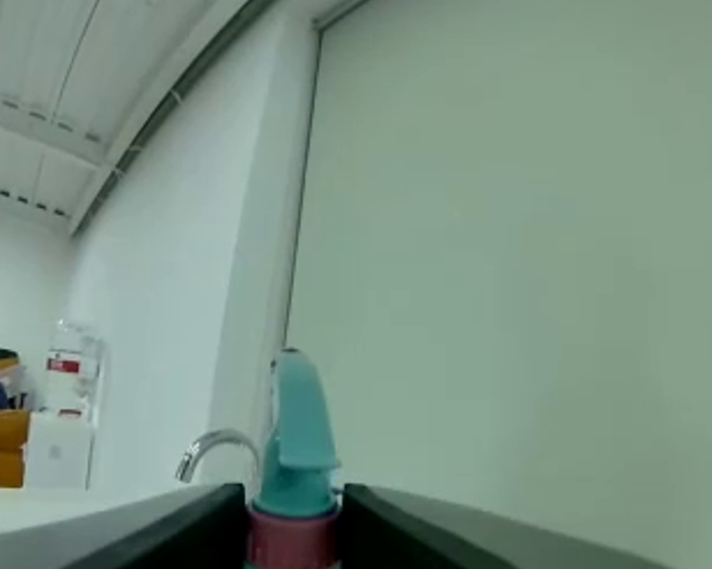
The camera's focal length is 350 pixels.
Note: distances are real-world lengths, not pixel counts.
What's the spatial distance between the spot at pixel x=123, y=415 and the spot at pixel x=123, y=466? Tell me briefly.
Somewhere around 187 millimetres.
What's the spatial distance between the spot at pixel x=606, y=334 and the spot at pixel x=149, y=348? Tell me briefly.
Somewhere around 1187 millimetres.
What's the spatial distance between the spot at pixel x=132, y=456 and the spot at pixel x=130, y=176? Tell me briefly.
Somewhere around 1988 millimetres.
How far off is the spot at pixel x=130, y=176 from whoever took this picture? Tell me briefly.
Approximately 2102 millimetres.
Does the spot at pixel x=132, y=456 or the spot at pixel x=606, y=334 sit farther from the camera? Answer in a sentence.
That would be the spot at pixel x=132, y=456.
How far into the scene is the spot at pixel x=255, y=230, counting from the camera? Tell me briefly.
Depth: 885 millimetres.
